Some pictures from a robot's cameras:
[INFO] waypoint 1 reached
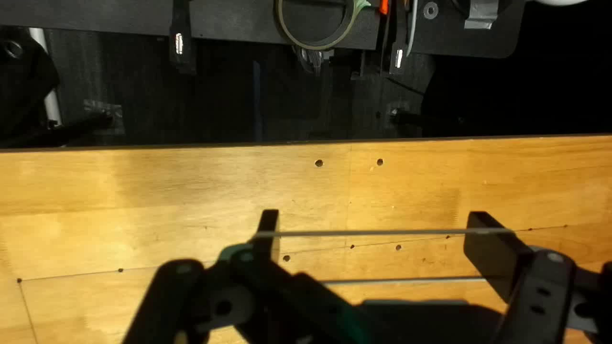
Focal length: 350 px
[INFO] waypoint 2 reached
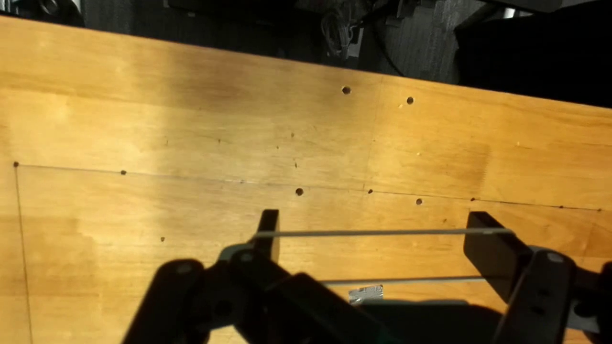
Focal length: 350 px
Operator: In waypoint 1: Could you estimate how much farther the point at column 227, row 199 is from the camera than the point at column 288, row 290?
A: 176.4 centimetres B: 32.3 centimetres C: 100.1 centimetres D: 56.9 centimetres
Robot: B
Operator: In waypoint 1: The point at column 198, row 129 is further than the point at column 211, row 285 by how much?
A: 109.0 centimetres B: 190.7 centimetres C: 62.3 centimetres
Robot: A
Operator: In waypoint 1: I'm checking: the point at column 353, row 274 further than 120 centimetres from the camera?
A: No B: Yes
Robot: A
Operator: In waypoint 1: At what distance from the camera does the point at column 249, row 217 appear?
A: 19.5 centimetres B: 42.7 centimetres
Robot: B
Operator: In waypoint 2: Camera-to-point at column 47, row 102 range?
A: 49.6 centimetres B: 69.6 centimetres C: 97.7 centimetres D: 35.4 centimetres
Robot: D
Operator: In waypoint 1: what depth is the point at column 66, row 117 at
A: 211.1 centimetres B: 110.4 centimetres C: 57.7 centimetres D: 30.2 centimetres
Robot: B
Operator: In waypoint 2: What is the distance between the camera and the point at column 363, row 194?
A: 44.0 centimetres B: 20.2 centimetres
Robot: A
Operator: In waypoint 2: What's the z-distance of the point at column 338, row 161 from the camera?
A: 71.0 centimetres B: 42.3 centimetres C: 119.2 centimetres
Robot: B
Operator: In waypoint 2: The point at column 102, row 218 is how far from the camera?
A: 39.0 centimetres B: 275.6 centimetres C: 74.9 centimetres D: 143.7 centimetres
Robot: A
